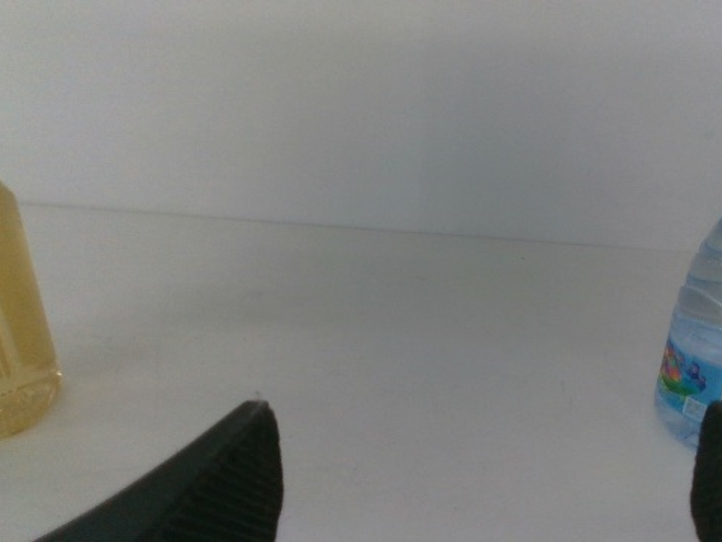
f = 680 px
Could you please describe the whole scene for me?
A plain white surface stretches back to a pale wall, with its middle left empty. A container of yellowish liquid is partly visible at the left edge, and a clear bottle with a colourful blue label is partly visible at the right edge. Dark gripper fingers show at the bottom left and bottom right.
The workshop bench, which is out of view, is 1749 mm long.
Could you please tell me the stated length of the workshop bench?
1749 mm.
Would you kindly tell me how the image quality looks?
Slightly soft and grainy.
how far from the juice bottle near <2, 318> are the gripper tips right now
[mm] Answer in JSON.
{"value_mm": 337}
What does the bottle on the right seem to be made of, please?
It seems to be made of clear plastic.
